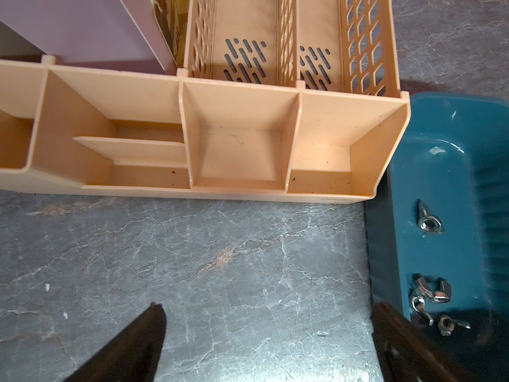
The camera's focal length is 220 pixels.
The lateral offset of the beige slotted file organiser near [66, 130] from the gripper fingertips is 14 centimeters to the left.
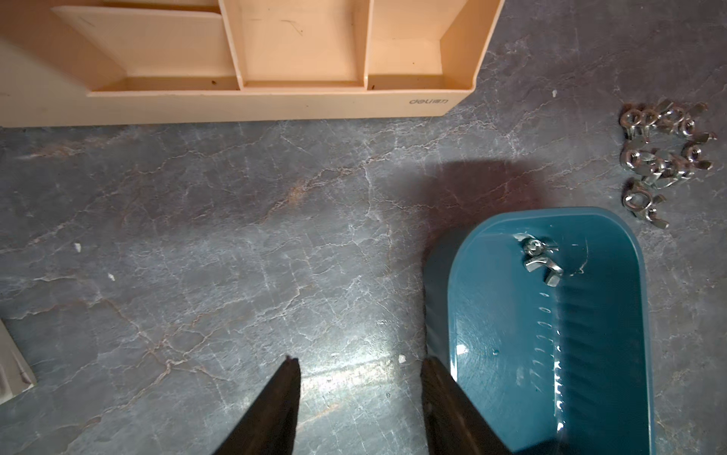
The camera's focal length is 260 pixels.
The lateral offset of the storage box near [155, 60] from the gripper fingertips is 13 centimeters to the left.
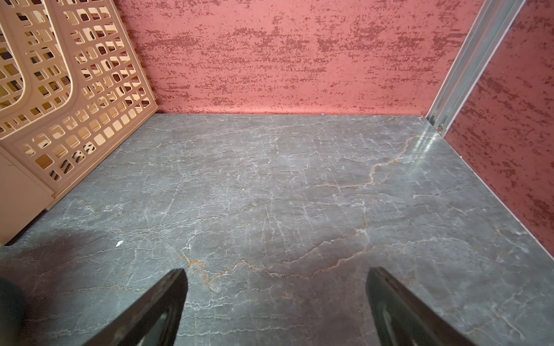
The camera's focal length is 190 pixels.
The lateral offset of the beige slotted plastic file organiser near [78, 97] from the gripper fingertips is 29 centimeters to the left.
